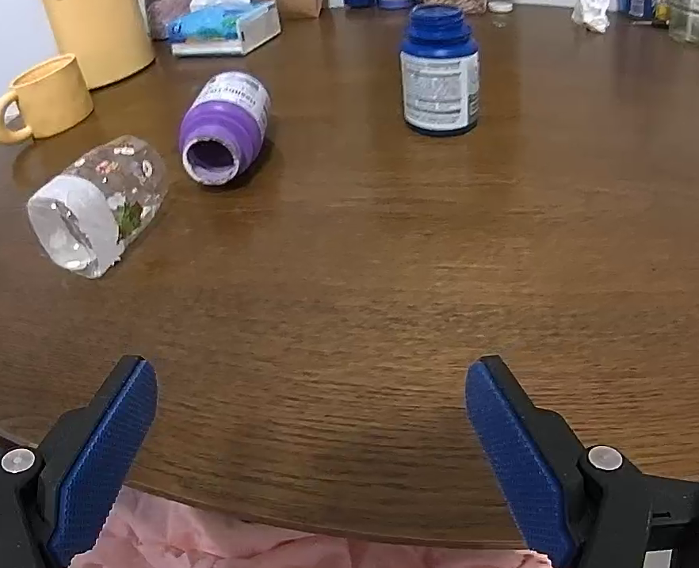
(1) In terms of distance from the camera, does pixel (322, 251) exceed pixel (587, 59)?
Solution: no
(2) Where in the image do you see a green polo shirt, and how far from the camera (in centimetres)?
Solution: green polo shirt not visible
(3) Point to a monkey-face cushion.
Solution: no monkey-face cushion in view
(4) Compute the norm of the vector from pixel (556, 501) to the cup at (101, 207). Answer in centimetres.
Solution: 28.7
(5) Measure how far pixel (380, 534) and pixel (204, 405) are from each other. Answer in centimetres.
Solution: 10.3
